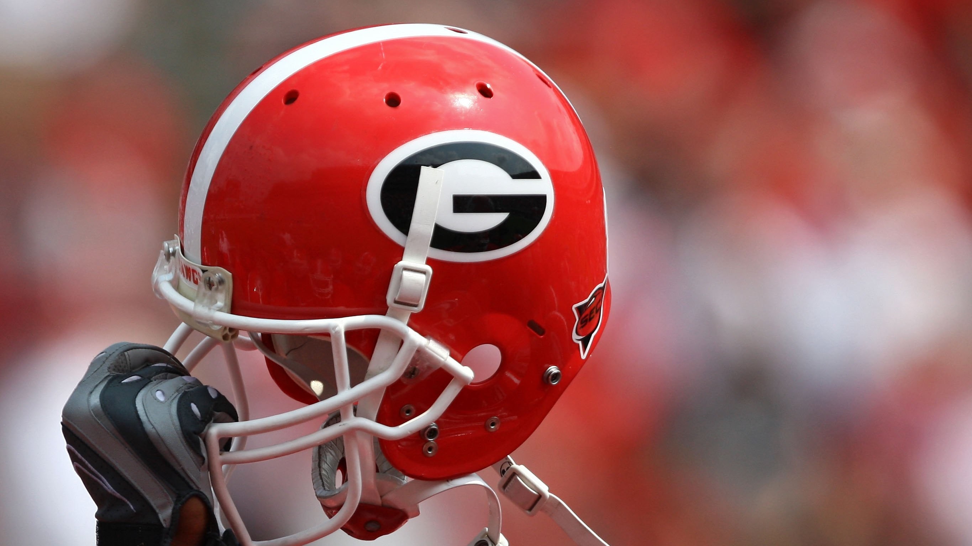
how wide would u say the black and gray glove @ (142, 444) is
107 millimeters
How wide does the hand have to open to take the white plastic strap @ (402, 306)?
21 millimeters
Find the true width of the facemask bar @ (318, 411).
162 millimeters
